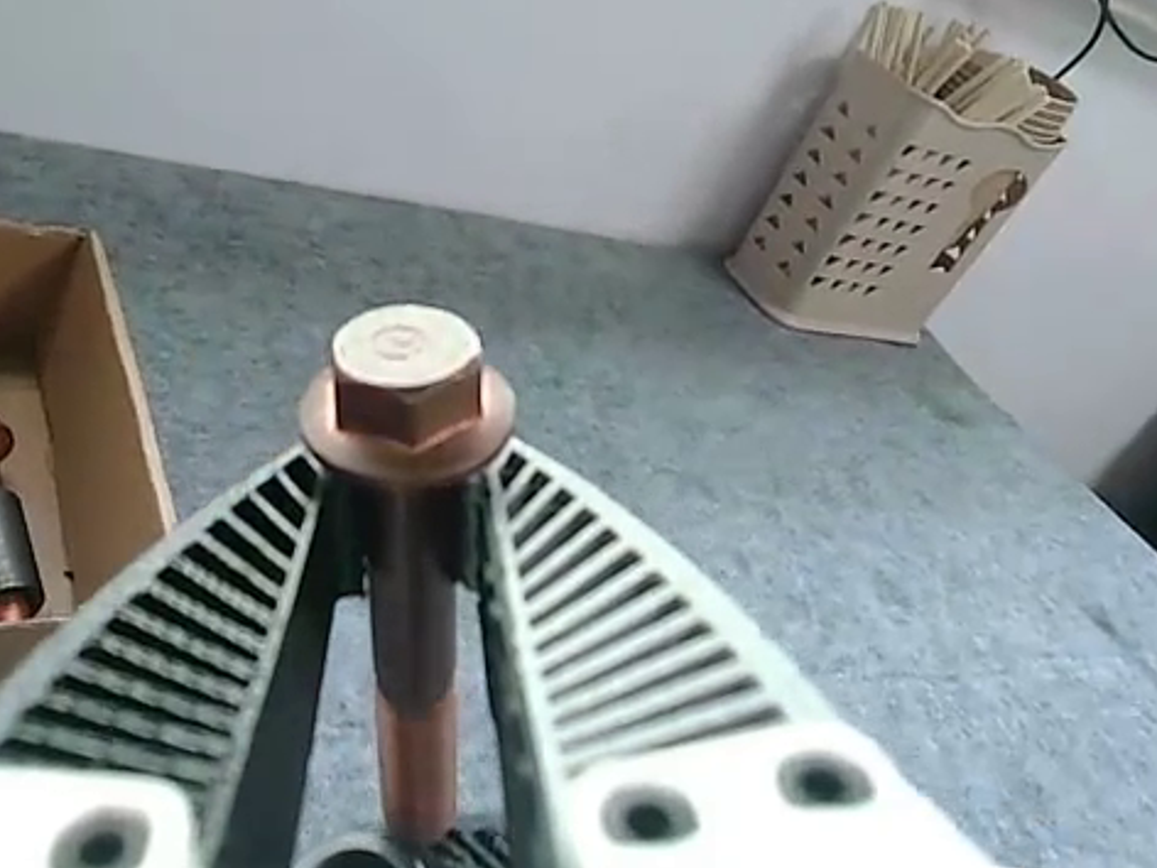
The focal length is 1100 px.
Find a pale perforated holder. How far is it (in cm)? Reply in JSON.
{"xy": [895, 190], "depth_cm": 63.8}
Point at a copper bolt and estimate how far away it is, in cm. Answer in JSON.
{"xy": [405, 415], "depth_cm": 11.1}
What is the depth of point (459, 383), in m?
0.11
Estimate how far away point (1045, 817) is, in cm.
40.2
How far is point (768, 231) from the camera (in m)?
0.68
